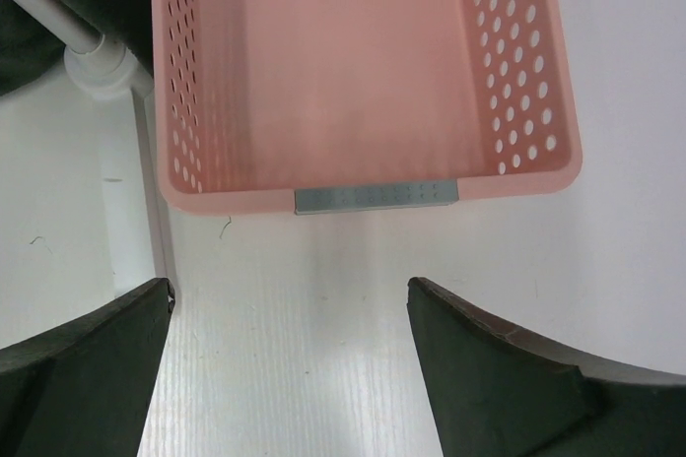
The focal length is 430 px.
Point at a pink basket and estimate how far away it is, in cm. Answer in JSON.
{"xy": [344, 103], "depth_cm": 29.7}
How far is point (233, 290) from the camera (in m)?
0.289
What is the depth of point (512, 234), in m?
0.287
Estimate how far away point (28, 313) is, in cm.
29.2
